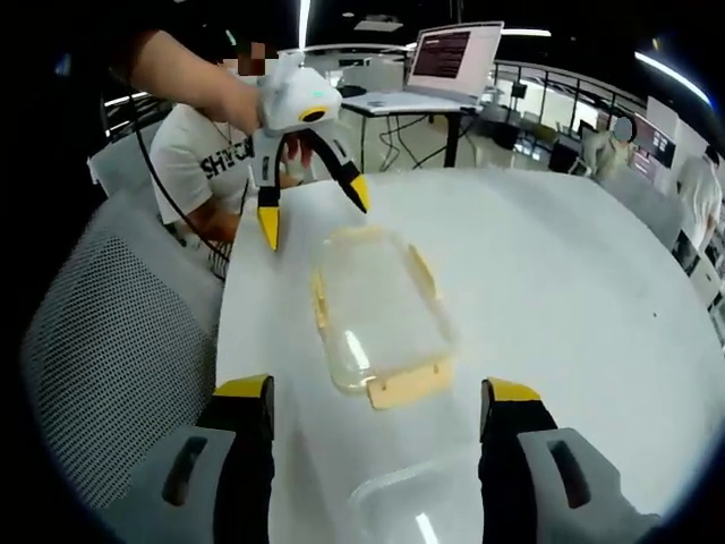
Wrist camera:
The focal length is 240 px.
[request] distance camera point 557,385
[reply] Roughly 15.2 cm.
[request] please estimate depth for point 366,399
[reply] Roughly 16.3 cm.
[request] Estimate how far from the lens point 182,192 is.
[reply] Roughly 38.3 cm.
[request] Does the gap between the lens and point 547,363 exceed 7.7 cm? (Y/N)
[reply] Y.
